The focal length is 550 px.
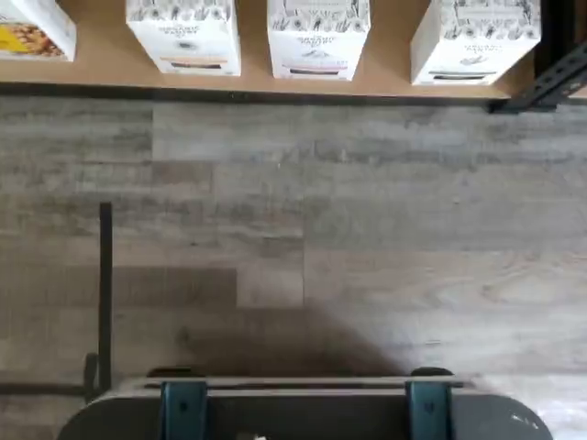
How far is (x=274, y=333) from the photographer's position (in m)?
0.88

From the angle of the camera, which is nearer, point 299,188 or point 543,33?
point 543,33

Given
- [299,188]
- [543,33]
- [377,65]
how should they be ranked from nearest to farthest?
[543,33], [377,65], [299,188]

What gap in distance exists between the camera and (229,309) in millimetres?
883

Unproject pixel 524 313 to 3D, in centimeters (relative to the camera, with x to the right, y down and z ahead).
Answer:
(35.6, 13.4, 89.0)

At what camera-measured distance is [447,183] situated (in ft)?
2.96

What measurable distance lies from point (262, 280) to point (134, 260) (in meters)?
0.21

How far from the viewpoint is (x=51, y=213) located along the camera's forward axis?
2.930 ft

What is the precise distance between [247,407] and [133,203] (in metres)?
0.47

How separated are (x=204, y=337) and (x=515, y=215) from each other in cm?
53.8

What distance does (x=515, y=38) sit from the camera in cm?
65.8

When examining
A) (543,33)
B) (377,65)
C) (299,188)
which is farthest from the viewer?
(299,188)

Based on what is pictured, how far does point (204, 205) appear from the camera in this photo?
89.5cm

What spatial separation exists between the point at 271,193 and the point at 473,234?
1.094 ft

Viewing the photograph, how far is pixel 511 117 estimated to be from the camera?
91.4cm

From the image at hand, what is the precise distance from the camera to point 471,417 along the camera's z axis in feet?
1.77

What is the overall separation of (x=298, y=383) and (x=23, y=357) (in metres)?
0.52

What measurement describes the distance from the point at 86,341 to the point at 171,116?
38.3 centimetres

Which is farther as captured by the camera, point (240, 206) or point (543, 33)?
point (240, 206)

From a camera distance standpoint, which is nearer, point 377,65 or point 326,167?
point 377,65

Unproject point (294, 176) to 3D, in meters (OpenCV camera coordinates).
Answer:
(-0.011, -0.088, 0.900)

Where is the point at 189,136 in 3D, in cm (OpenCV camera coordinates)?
(-18.3, -15.3, 90.3)

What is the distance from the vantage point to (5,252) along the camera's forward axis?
888 millimetres
